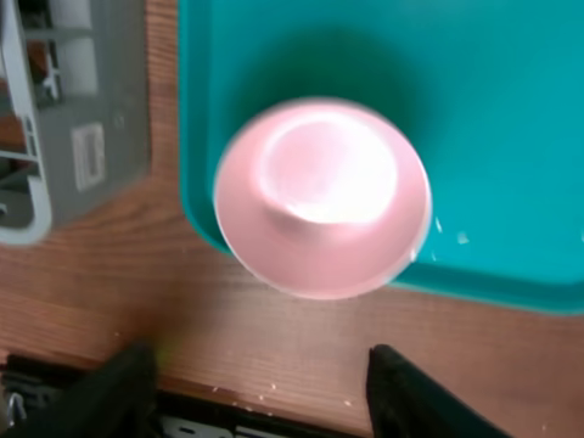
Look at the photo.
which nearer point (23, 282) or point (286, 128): Point (286, 128)
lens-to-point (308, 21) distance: 22.4 centimetres
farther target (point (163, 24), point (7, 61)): Point (163, 24)
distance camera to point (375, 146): 22.2 centimetres
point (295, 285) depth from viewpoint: 24.4 centimetres
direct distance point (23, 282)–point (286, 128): 29.3 centimetres
